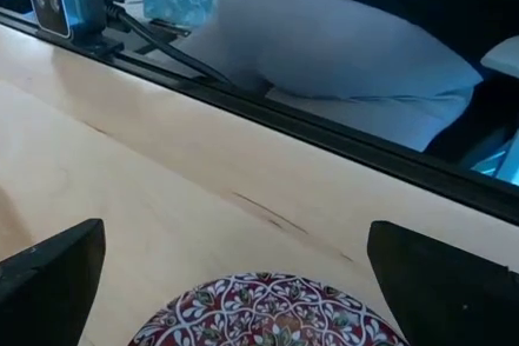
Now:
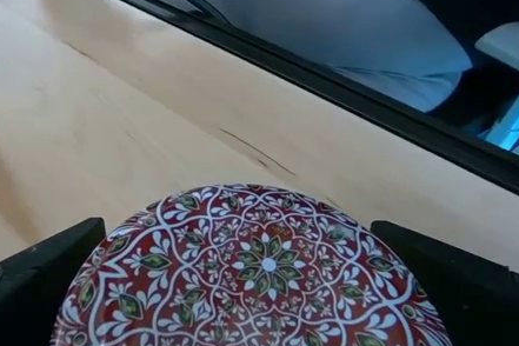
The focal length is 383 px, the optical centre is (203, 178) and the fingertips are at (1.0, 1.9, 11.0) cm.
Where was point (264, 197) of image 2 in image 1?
[272, 287]
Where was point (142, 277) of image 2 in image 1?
out of view
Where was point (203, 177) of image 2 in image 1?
[219, 243]
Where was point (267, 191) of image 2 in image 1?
[275, 279]
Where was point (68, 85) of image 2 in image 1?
[89, 162]
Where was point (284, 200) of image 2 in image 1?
[291, 288]
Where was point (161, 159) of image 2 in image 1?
[179, 228]
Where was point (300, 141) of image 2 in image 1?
[308, 196]
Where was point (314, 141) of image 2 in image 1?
[322, 195]
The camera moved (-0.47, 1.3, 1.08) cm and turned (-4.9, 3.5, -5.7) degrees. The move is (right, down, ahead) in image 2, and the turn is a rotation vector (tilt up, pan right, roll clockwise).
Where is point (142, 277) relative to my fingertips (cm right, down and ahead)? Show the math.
Same point in image 1: out of view, so can't triangulate
Depth by eye ≈ 7.3 cm
Right of the camera = (x - centre x) * depth / focal length = (142 - 203) * 7.3 / 383 = -1.2 cm
Down from the camera = (y - centre y) * depth / focal length = (277 - 178) * 7.3 / 383 = 1.9 cm
From the fingertips = (right, down, depth) - fingertips = (-1.2, 1.9, 7.3) - (1.0, 1.9, 11.0) = (-2.2, 0.0, -3.7) cm
Between the fingers? maybe
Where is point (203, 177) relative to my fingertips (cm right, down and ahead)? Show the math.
Same point in image 1: (219, 243)
Lens distortion: small
Without the rotation = (219, 243) rotated by (4.9, -3.5, 5.7) degrees = (191, 210)
Disparity in y = 210 - 177 = 33 px
Pixels from centre = 210 - 178 = 32 px
Depth = (focal length * move down - pixels from centre * move ahead) / disparity = (383 * 1.3 - 32 * 1.08) / 33 = (497.9 - 34.56) / 33 = 463.34 / 33 = 14.0 cm
Right of the camera = (x - centre x) * depth / focal length = (203 - 203) * 14.0 / 383 = 0.0 cm
Down from the camera = (y - centre y) * depth / focal length = (177 - 178) * 14.0 / 383 = 0.0 cm
From the fingertips = (right, down, depth) - fingertips = (0.0, 0.0, 14.0) - (1.0, 1.9, 11.0) = (-1.0, -1.9, 3.0) cm
Between the fingers? no
